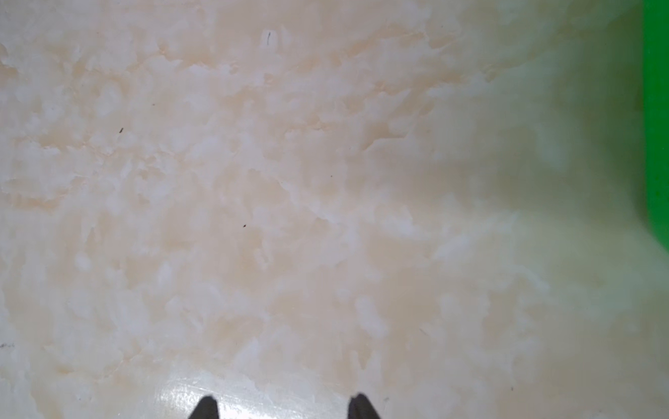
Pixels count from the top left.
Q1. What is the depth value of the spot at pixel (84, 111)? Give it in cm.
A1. 25.3cm

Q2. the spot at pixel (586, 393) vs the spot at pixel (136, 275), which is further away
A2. The spot at pixel (136, 275)

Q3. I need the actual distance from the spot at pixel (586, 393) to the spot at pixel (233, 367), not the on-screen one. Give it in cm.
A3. 20.6cm

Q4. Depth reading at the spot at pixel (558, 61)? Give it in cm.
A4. 21.9cm

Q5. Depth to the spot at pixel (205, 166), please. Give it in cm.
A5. 23.9cm

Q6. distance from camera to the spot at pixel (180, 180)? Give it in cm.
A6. 24.0cm

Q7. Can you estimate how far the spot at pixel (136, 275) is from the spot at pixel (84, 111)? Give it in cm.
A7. 13.6cm

